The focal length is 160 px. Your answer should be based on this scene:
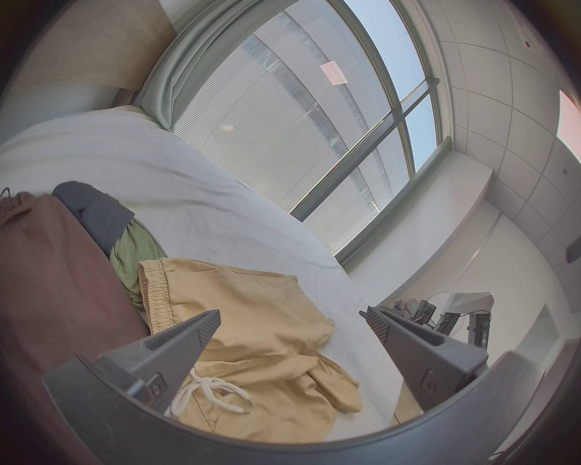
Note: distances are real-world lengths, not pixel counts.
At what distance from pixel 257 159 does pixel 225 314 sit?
1190 millimetres

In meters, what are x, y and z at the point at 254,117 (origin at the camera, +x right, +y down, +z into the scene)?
(-0.257, -0.837, 0.965)

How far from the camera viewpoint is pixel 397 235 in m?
1.834

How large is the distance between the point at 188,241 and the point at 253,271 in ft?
0.586

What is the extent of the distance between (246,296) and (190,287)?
0.425ft

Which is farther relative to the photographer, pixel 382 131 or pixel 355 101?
pixel 382 131

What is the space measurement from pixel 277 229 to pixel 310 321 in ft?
1.726

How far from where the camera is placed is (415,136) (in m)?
1.449

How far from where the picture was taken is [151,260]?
171 millimetres

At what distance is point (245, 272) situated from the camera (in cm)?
37.3

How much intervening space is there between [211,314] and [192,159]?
0.818 m

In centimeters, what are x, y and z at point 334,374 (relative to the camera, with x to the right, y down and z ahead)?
(11.1, 35.4, 29.9)

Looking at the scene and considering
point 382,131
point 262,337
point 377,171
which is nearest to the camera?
point 262,337

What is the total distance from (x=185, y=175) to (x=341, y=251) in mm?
1962

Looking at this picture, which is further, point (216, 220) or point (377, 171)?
point (377, 171)

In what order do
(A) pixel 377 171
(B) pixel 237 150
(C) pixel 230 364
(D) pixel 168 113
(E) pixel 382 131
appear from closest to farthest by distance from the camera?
(C) pixel 230 364 < (D) pixel 168 113 < (B) pixel 237 150 < (E) pixel 382 131 < (A) pixel 377 171

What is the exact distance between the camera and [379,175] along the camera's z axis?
1.646 metres

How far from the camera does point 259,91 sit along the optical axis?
855 mm

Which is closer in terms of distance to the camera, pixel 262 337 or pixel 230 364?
pixel 230 364

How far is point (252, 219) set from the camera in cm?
69.1

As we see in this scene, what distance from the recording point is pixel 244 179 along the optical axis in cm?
121.7

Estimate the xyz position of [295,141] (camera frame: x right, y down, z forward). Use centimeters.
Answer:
(4.5, -75.9, 118.9)

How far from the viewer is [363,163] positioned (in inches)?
57.39
